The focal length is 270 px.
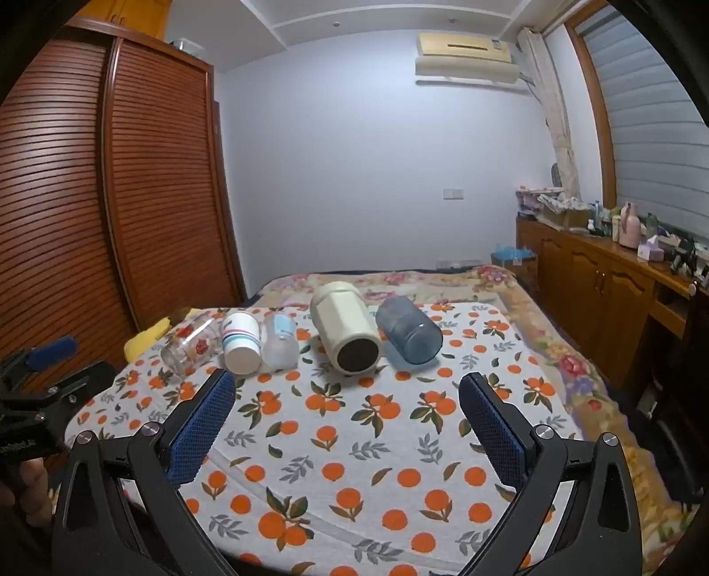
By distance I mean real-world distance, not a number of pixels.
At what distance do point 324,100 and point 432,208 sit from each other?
4.217 feet

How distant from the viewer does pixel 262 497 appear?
0.186 metres

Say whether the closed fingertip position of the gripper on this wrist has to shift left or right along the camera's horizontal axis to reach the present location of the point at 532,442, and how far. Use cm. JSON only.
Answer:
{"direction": "right", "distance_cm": 5.3}

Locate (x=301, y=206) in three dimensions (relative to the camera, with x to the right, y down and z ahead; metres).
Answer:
(-0.394, -0.747, 2.221)

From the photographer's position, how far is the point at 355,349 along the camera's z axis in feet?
1.084

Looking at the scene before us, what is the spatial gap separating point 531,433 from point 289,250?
243.3 centimetres

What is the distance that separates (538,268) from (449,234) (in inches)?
31.36

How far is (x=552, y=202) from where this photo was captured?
4.301ft

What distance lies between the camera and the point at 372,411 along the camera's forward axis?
0.288m

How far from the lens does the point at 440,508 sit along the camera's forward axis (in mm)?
163

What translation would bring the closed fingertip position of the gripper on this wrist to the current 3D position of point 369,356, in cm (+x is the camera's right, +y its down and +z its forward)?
(2.6, 4.2, 21.0)

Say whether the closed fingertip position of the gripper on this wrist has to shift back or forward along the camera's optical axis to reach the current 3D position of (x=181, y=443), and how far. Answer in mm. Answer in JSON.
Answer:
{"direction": "back", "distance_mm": 68}

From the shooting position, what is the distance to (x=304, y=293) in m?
1.360

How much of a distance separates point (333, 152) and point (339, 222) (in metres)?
0.602

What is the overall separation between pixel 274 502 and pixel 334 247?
7.282ft

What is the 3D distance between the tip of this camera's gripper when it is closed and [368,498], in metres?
0.149

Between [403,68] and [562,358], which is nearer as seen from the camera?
[562,358]

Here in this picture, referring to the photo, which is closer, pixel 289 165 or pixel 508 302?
pixel 508 302

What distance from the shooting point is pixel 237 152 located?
2.086 m

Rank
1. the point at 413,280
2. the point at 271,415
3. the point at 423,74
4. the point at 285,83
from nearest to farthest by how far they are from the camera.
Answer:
the point at 271,415 → the point at 413,280 → the point at 423,74 → the point at 285,83

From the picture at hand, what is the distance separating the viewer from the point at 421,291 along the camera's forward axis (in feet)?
4.199

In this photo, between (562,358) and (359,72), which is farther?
(359,72)

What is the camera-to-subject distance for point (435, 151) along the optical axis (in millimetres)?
1889

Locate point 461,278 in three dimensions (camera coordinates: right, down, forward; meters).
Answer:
(0.609, -0.083, 1.376)

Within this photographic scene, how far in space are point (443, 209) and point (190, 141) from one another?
1876mm

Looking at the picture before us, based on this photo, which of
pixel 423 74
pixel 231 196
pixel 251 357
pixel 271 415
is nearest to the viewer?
pixel 271 415

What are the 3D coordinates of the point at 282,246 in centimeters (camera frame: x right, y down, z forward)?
(-58.7, -42.9, 238.1)
